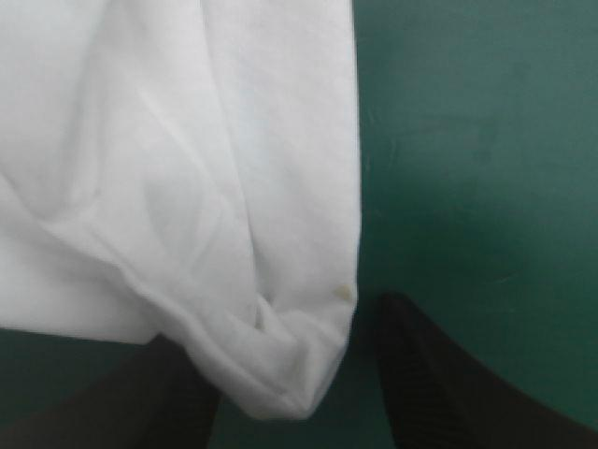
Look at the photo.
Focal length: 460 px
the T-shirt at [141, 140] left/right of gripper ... left
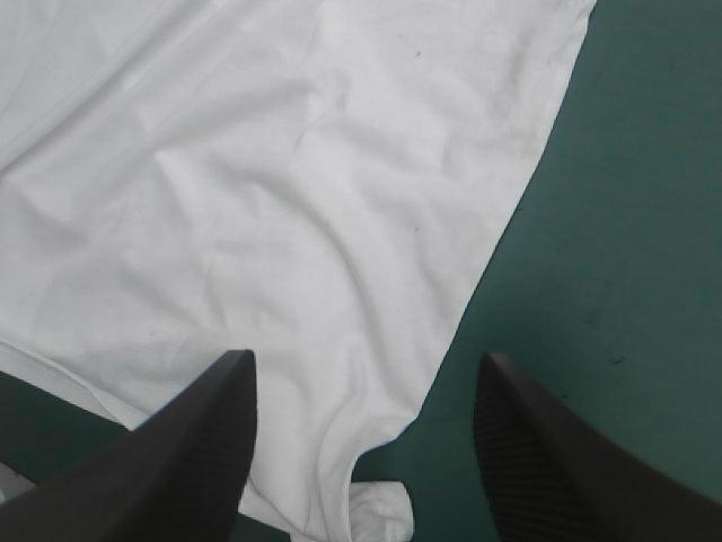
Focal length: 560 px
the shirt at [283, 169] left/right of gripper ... left
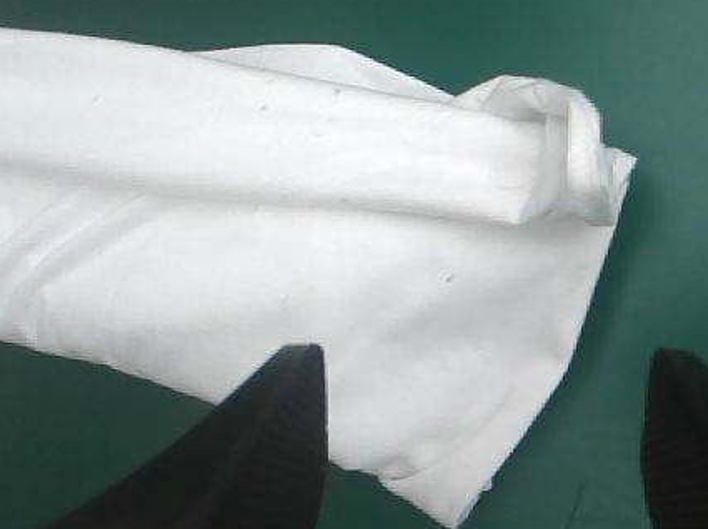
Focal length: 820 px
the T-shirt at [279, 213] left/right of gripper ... left
